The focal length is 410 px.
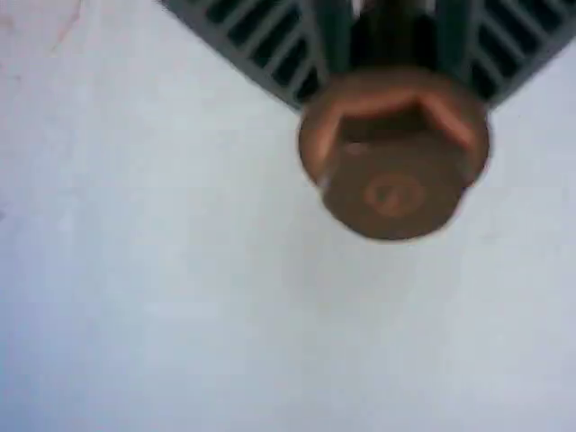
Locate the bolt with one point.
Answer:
(393, 166)

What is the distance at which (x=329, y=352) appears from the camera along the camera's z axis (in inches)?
11.81

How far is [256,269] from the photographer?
0.289 metres

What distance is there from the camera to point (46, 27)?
257mm

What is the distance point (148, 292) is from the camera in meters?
0.274

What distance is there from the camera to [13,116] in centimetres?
25.6

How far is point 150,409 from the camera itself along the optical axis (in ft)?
0.899

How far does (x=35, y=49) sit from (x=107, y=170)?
0.086 metres

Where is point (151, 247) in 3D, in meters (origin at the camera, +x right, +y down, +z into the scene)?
(-0.092, 0.020, 0.274)

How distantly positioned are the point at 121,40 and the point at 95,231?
0.413 ft

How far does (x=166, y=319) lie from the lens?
0.277 m

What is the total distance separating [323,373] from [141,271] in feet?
0.488

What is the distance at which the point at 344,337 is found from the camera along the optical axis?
30.2cm

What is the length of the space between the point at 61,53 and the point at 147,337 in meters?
0.192

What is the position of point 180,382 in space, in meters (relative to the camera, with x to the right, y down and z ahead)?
(-0.073, 0.112, 0.278)
